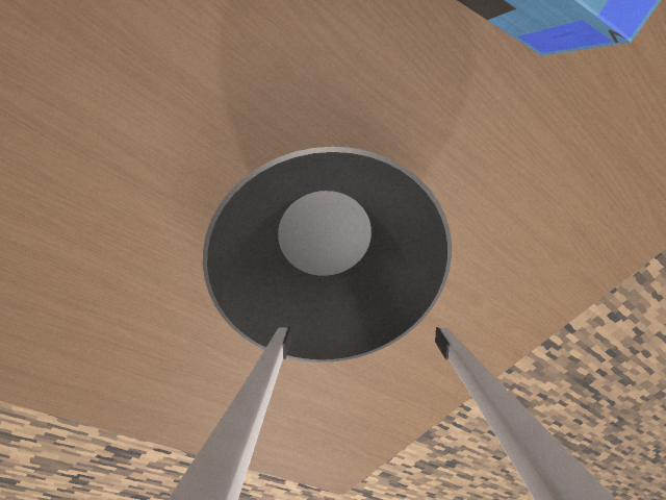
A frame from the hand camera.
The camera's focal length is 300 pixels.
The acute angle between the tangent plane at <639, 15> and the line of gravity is 90 deg.
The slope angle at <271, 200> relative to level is 55 deg.
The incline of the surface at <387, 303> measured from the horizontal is 57 deg.
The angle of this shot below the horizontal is 62 deg.
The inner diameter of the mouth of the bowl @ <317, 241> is 0.141 metres.
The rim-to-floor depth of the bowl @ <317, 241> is 0.054 metres.
